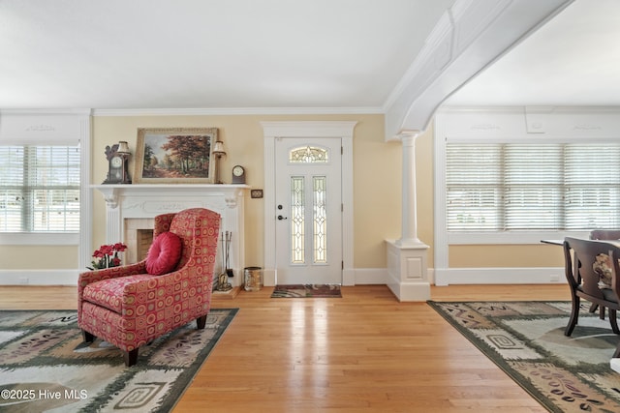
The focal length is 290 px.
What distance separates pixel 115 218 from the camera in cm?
404

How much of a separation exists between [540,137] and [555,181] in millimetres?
699

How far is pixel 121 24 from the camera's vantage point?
225 centimetres

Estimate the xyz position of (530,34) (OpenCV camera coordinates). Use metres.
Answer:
(1.41, -1.10, 1.82)

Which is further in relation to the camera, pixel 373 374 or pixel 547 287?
pixel 547 287

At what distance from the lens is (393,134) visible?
3.80 meters

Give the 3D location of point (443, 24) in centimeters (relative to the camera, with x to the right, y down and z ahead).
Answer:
(102, -140, 219)

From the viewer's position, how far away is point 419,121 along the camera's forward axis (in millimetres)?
3359

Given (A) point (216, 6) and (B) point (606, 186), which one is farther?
(B) point (606, 186)

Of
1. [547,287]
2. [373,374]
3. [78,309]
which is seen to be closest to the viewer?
[373,374]

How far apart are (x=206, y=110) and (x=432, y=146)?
11.0 feet

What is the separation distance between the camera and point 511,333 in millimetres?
2629

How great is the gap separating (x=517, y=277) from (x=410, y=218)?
2.04 metres

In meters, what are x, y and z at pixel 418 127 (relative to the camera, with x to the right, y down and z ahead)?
(1.33, -0.97, 3.48)

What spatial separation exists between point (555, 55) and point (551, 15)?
4.67ft

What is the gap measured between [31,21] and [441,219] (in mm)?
4803

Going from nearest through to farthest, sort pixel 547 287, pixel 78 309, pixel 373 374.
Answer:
pixel 373 374 → pixel 78 309 → pixel 547 287

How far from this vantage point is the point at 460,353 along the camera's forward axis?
2299 mm

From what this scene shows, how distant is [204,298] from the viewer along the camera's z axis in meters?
2.68

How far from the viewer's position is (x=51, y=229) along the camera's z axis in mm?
4234

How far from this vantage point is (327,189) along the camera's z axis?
4.20 meters

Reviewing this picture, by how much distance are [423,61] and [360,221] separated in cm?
223
